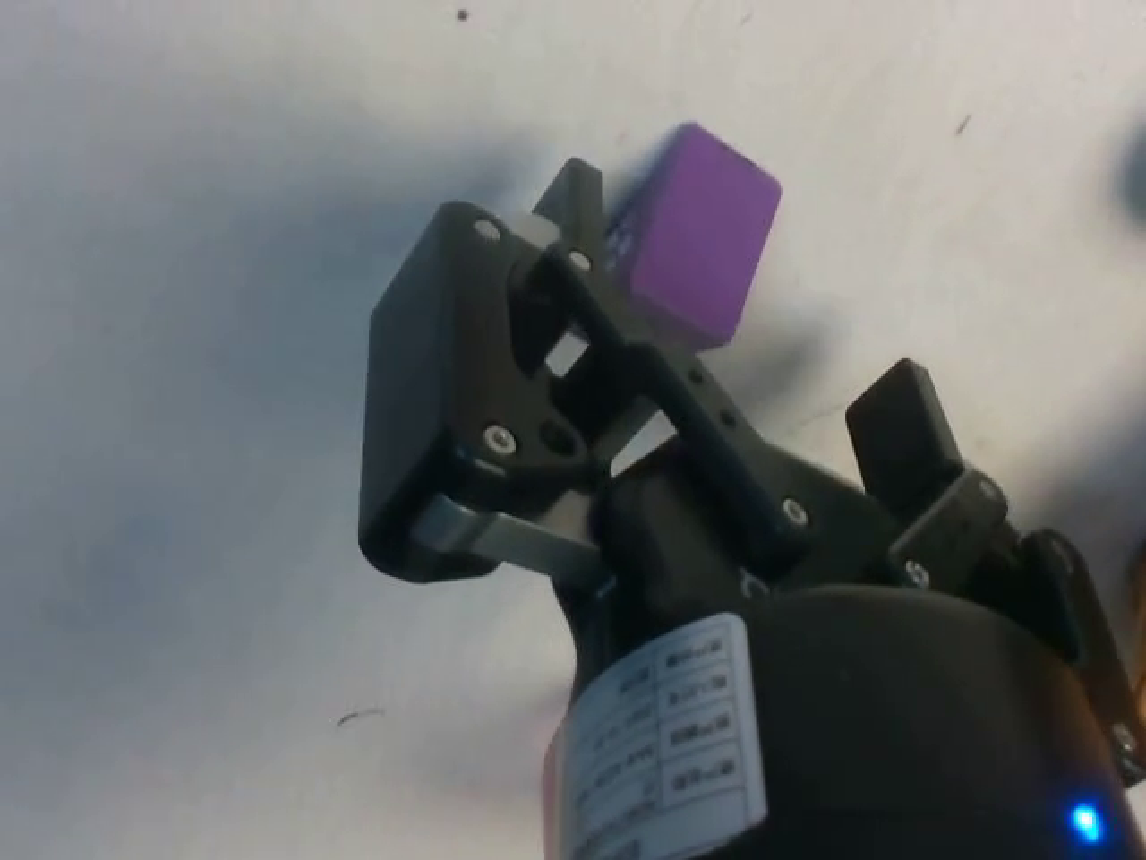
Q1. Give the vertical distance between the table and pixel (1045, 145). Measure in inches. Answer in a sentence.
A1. It's 0.0 inches up.

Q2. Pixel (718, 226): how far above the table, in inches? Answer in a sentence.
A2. Its height is 0.8 inches.

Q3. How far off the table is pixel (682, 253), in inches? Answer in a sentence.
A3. It's 1.0 inches up.

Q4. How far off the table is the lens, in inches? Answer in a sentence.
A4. The camera is at 9.3 inches.

